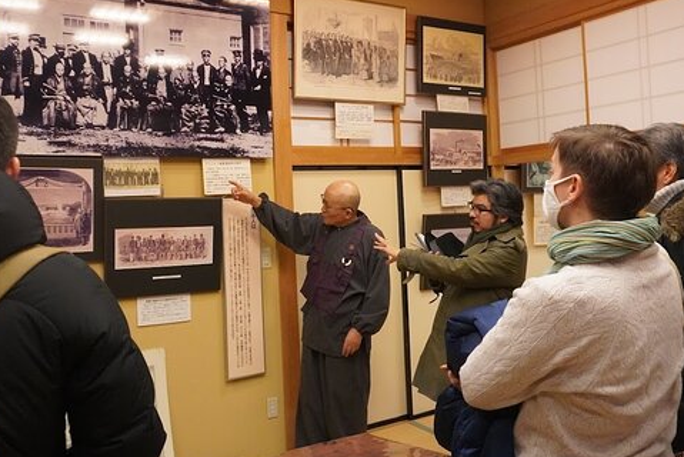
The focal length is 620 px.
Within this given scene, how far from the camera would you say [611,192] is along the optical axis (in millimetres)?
1166

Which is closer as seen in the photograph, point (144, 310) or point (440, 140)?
point (144, 310)

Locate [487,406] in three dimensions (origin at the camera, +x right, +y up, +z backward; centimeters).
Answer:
(27, -33, -116)

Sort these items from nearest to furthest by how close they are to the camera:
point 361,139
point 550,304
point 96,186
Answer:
point 550,304 → point 96,186 → point 361,139

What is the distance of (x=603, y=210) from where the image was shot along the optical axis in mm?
1180

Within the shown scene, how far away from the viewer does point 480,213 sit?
275cm

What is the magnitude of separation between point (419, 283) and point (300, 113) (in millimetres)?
1326

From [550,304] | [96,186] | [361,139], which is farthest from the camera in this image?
[361,139]

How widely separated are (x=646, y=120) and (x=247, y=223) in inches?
88.0

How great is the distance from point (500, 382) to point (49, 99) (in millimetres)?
2499

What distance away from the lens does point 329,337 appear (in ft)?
10.4

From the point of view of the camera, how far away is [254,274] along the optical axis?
3338 mm

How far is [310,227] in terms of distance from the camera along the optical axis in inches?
130

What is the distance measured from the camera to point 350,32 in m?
3.61

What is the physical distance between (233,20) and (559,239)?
8.39ft

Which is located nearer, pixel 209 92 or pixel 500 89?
pixel 209 92

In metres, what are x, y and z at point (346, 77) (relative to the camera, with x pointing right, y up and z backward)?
(0.03, 0.89, -3.62)

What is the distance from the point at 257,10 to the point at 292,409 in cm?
219

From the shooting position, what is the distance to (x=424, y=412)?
395 cm

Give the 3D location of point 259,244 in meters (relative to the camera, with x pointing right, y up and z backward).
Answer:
(-0.45, -0.09, -3.36)

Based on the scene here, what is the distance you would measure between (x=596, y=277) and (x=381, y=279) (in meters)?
2.12

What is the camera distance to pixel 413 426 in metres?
3.79

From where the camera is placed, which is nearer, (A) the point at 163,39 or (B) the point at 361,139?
(A) the point at 163,39
